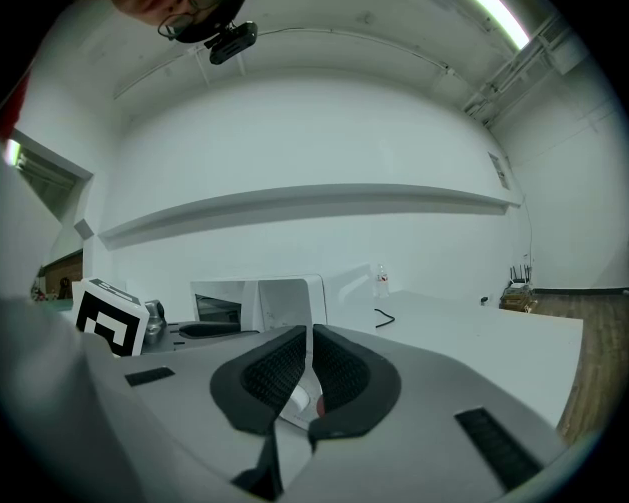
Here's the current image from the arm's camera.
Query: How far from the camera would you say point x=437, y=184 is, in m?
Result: Estimated at 0.958 meters.
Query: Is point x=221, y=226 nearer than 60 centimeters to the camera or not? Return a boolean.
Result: false
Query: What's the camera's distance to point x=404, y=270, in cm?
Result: The depth is 101.6 centimeters.
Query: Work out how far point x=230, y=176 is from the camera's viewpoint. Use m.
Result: I'd estimate 0.812 meters.
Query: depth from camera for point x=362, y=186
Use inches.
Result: I'd say 36.0 inches.
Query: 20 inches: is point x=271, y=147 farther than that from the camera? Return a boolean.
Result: true
